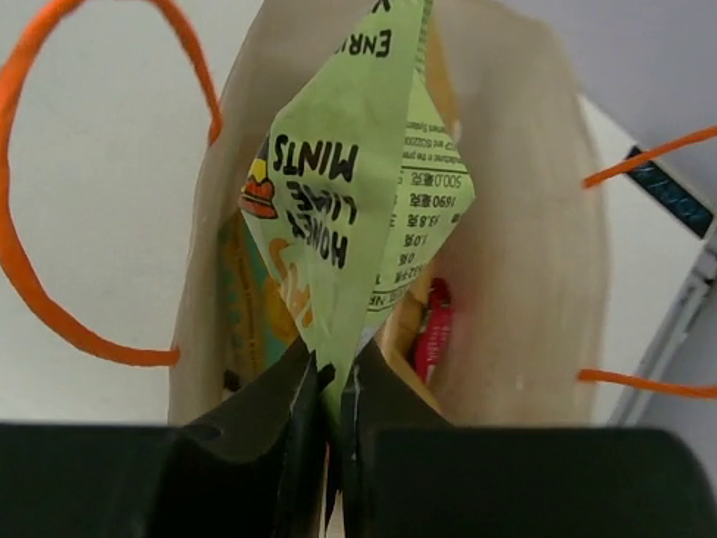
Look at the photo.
farther target (the spot at pixel (x=510, y=340), the light green packet at (x=363, y=209))	The spot at pixel (x=510, y=340).
the paper bag at (x=538, y=196) depth	25.9 centimetres.
spatial distance the paper bag at (x=538, y=196) to the light green packet at (x=363, y=209)	18.8 centimetres.
